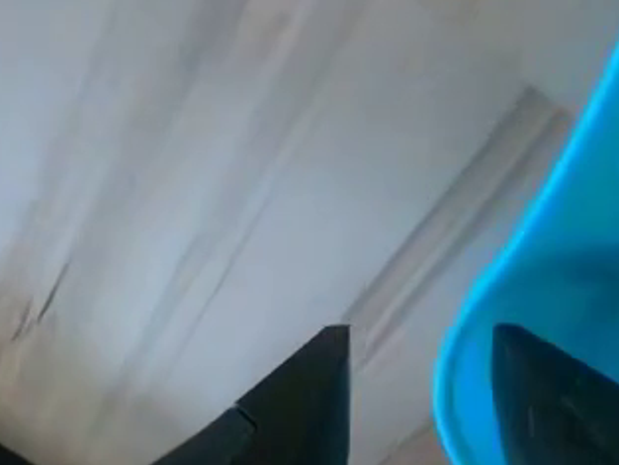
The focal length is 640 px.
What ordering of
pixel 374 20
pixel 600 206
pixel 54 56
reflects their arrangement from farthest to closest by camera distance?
pixel 54 56
pixel 374 20
pixel 600 206

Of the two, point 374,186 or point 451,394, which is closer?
point 451,394

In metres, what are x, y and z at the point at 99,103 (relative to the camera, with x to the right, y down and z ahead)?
(-0.045, -0.028, 0.145)

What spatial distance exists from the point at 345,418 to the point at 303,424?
0.03 metres

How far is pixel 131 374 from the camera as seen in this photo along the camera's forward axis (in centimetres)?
17.5

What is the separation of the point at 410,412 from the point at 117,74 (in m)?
0.10

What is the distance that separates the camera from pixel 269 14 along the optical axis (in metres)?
0.13

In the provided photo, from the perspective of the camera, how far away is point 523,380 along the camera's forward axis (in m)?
0.09

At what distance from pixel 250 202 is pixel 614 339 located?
0.263 ft

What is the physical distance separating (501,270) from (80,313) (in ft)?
0.38

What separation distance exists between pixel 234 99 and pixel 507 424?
0.08 metres

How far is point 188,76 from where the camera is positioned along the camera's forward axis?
13.7 cm

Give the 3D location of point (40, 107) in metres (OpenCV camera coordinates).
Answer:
(-0.060, -0.028, 0.149)

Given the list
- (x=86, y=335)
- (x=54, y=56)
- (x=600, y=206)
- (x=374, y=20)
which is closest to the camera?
(x=600, y=206)

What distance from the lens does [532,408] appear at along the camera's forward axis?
84 millimetres

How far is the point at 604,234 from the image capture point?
0.10 meters

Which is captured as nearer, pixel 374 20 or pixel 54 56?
pixel 374 20

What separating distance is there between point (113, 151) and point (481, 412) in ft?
0.32

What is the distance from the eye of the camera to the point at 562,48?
0.373 feet

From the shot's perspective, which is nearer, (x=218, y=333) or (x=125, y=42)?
(x=125, y=42)

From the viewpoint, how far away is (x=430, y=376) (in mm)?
150

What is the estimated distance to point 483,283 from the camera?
10.4 cm

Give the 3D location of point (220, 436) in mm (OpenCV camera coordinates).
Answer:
(-9, 21, 68)
